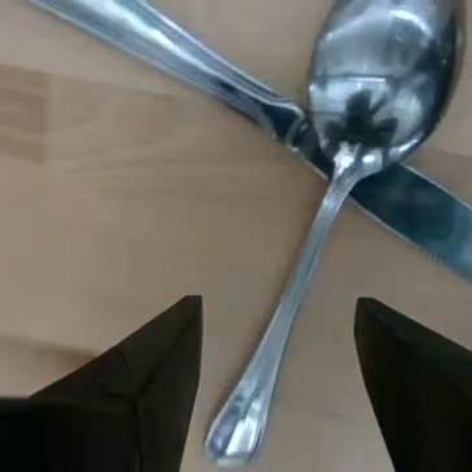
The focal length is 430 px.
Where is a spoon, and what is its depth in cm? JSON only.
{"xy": [388, 50], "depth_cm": 10.7}
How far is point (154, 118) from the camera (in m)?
0.128
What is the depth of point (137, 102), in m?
0.127
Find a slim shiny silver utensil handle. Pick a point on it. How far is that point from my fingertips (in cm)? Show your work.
Where the fingertips would meet: pixel (282, 311), depth: about 10.9 cm
Slim shiny silver utensil handle: pixel (123, 21), depth: about 11.9 cm
Ahead = object depth - fingertip depth = 11.9 - 10.9 = 1.0 cm
Right of the fingertips: about -4.3 cm
Down from the fingertips: about -8.0 cm
Straight-line distance = sqrt(ahead^2 + right^2 + down^2) = sqrt(1.0^2 + (-4.3)^2 + (-8.0)^2) = 9.1 cm
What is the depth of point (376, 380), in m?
0.092
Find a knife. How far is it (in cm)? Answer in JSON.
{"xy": [400, 197], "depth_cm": 12.8}
